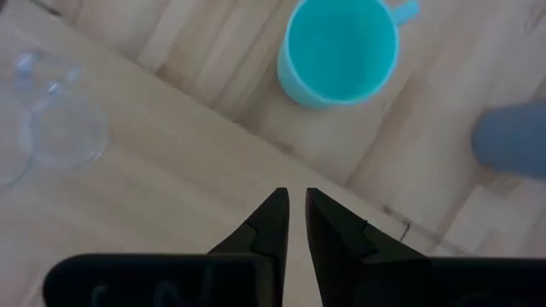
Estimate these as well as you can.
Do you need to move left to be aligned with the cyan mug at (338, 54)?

No

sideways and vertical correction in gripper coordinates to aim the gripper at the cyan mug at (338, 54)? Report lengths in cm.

5.1 to the right, 5.8 up

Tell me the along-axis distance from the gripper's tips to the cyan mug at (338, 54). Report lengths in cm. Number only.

19.0

